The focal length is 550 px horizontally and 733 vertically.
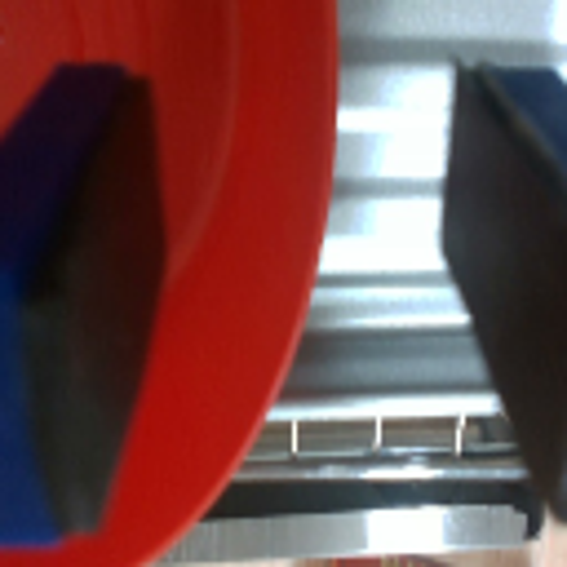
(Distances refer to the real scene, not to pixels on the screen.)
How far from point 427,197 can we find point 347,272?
0.040 meters

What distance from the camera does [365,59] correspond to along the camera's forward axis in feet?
0.678

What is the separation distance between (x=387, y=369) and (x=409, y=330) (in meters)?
0.017

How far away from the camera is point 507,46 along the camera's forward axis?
0.692 ft

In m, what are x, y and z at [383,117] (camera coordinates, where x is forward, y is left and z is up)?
(0.214, -0.039, 0.048)

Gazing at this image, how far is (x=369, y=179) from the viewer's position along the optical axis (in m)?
0.221

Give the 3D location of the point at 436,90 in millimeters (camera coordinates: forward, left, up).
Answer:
(213, -59, 55)

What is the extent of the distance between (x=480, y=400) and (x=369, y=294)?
0.188 ft

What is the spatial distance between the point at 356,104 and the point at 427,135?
31mm

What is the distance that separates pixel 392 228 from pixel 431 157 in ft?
0.086

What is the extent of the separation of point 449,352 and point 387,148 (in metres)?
0.073

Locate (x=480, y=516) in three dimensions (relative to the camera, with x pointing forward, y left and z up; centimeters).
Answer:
(23.0, -8.2, -7.3)

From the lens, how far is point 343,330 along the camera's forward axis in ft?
0.785

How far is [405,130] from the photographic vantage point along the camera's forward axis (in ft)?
0.709

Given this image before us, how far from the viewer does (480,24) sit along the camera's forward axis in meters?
0.208

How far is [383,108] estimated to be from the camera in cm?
21.3

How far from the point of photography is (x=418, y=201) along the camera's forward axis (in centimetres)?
22.5

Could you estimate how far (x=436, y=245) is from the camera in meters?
0.231
